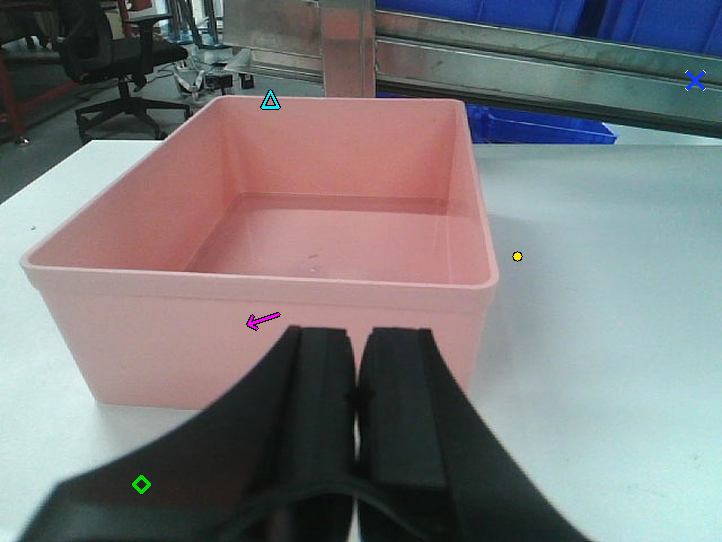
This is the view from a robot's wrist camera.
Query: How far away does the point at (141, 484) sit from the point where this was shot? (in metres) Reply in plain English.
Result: Somewhere near 0.061 m.
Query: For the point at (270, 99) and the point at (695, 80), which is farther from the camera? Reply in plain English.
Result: the point at (695, 80)
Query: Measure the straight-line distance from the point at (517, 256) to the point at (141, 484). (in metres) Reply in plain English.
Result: My estimate is 0.430 m.
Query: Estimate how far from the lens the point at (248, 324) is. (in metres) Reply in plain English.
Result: Close to 0.275 m.
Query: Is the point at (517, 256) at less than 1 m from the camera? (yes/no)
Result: Yes
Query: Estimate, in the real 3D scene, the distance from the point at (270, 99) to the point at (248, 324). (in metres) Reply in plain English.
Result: Roughly 0.302 m in a straight line.
